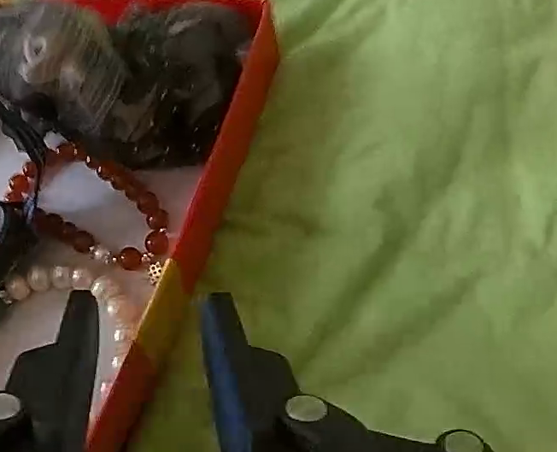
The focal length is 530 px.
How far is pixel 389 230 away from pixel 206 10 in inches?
4.10

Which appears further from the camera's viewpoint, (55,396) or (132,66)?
(132,66)

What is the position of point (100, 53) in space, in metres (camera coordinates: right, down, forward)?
(-0.048, -0.048, 0.133)

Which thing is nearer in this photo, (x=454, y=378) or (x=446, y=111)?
(x=454, y=378)

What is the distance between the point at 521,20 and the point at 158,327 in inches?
7.39

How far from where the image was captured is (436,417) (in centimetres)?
13.3

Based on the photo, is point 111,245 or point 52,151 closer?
point 111,245

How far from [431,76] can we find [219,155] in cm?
8.8

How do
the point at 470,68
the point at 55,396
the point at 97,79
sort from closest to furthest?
the point at 55,396 < the point at 97,79 < the point at 470,68

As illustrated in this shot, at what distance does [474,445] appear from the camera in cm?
7.8

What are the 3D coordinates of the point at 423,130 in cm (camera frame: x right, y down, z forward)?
(5.2, -3.2, 17.7)

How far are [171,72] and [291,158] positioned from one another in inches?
2.01

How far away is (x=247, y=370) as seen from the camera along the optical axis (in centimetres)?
9.3

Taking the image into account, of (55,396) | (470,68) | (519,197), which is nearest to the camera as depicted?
(55,396)

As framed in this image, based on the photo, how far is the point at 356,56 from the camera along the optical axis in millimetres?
200

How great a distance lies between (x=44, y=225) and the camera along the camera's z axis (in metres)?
0.173

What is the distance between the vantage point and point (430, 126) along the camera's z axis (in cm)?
17.8

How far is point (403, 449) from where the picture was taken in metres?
0.082

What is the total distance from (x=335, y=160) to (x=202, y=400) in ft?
0.292

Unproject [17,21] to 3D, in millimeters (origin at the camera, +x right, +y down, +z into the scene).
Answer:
(-79, -64, 139)

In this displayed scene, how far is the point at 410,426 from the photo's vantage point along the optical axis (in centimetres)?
13.4

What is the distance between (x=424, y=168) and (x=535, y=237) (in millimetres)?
45

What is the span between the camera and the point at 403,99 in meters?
0.184
